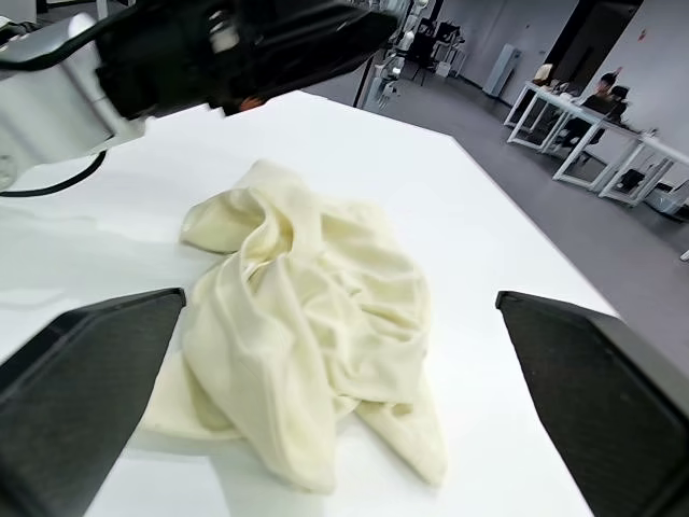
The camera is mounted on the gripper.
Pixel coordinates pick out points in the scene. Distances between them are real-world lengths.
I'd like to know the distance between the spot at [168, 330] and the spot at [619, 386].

~10.2 cm

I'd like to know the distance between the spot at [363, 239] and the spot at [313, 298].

~10.5 cm

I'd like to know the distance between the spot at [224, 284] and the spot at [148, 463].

~9.4 cm

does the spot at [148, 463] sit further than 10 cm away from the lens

yes

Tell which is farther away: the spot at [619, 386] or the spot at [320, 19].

the spot at [320, 19]

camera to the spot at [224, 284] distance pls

~18.8 cm

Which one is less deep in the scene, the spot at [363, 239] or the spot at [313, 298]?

the spot at [313, 298]

